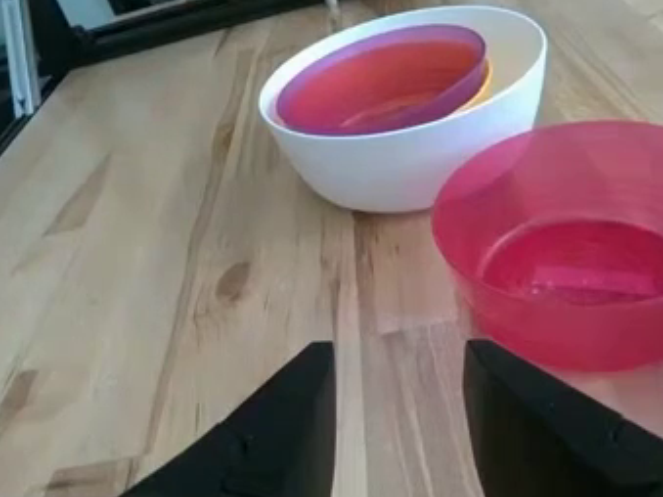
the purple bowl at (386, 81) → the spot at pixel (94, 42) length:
44.8 centimeters
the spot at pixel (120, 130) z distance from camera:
54.0 centimeters
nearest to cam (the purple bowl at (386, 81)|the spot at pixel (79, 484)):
The spot at pixel (79, 484)
